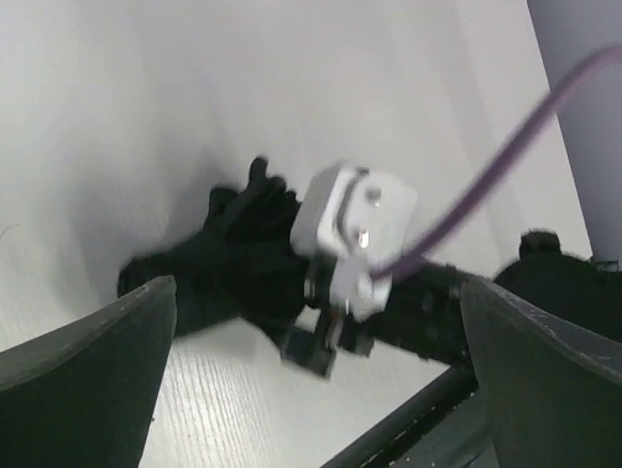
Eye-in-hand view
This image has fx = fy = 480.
[request] What's the distance from my viewpoint to pixel column 594, row 383? Roughly is fine.
[reply] 7 cm.
[request] Out of pixel column 568, row 327 and pixel column 32, row 93, which one is the farther away?
[reply] Pixel column 32, row 93.
[request] Estimate how far from the lens the umbrella near column 228, row 259 is. Roughly is fine.
[reply] 29 cm.
[request] Depth to pixel column 439, row 406, please. Roughly is fine.
[reply] 49 cm.
[request] What's the depth of pixel column 104, row 82 in this frame? Roughly is fine.
[reply] 32 cm.
[request] Estimate how far from the lens pixel column 192, row 321 is. Roughly is fine.
[reply] 29 cm.
[request] Would you say pixel column 129, row 86 lies more than 70 cm from where the camera is?
[reply] No.
[request] Can you measure pixel column 104, row 82 to pixel column 192, row 321? Roughly is fine.
[reply] 17 cm.
